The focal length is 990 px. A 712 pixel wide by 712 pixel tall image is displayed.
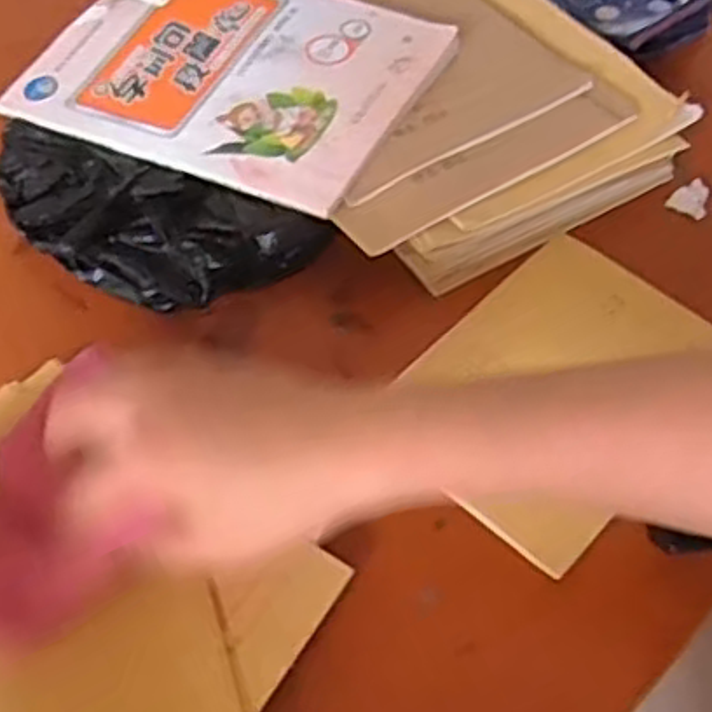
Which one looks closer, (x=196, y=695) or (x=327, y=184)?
(x=196, y=695)

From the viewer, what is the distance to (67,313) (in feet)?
1.736

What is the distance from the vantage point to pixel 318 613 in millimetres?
421

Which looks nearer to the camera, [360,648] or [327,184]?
[360,648]

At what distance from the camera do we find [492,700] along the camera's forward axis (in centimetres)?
41.8

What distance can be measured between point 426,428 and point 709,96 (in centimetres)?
37.2

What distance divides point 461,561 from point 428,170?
21.5cm

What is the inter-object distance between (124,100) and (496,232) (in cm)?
23.7

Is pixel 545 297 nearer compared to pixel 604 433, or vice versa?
pixel 604 433

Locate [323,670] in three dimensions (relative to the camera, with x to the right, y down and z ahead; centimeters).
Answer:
(-1.3, 12.8, 41.5)

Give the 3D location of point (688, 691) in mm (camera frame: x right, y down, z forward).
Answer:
(353, 355, 1072)

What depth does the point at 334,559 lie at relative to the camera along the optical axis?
0.433 meters

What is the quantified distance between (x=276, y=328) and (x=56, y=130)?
19.3 centimetres

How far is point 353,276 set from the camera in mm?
546

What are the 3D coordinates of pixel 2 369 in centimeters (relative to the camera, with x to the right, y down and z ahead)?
(-18.2, 0.6, 51.4)

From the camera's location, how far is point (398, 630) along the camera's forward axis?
1.389 feet

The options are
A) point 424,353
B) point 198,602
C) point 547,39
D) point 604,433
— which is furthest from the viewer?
point 547,39

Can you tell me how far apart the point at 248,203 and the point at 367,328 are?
96 millimetres

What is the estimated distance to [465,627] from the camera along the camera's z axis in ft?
1.409

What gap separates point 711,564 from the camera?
42.7cm

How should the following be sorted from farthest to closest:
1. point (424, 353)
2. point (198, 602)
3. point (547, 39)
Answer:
1. point (547, 39)
2. point (424, 353)
3. point (198, 602)

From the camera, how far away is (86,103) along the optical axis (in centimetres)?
58.9

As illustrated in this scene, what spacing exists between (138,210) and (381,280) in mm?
139
